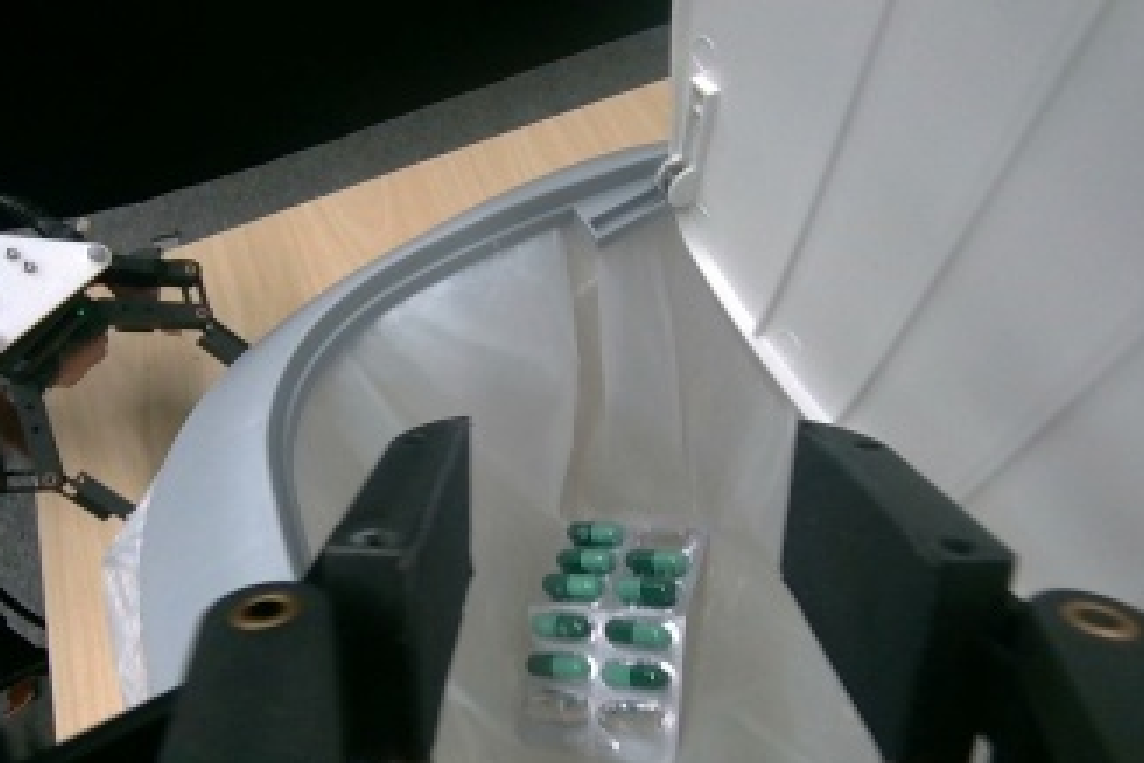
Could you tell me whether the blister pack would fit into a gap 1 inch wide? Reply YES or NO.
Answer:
NO.
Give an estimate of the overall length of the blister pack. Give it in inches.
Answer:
3.0 inches, roughly.
